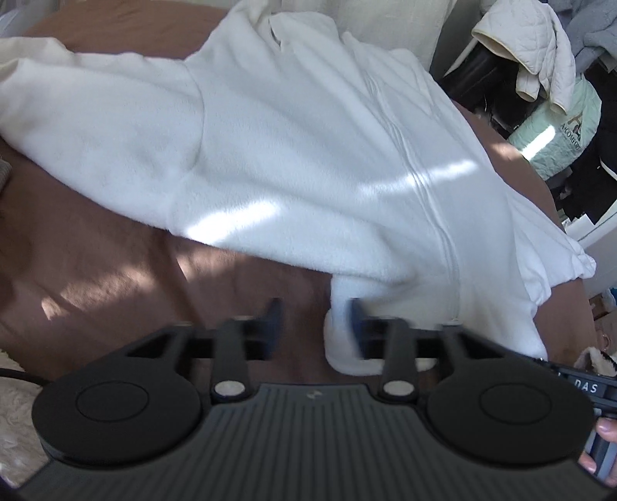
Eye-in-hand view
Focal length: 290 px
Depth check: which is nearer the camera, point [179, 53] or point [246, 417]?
point [246, 417]
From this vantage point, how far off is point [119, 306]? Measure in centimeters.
16.4 cm
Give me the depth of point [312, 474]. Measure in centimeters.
4.0 cm
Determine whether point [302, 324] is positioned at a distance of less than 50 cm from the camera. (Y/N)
Y
